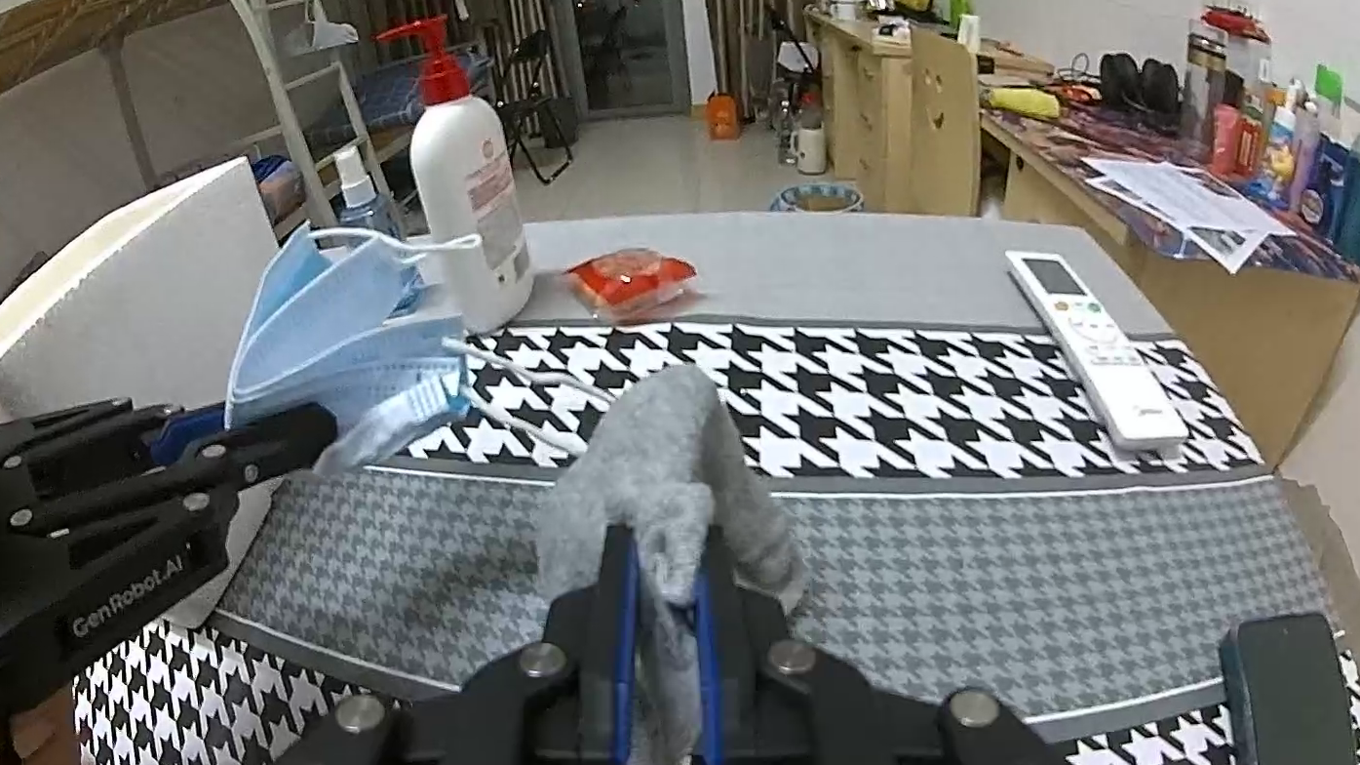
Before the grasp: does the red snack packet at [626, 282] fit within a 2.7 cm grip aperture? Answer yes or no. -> no
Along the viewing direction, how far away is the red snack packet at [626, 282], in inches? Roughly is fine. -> 14 in
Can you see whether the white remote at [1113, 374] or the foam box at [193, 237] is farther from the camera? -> the white remote
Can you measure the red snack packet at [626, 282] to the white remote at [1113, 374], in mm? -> 278 mm
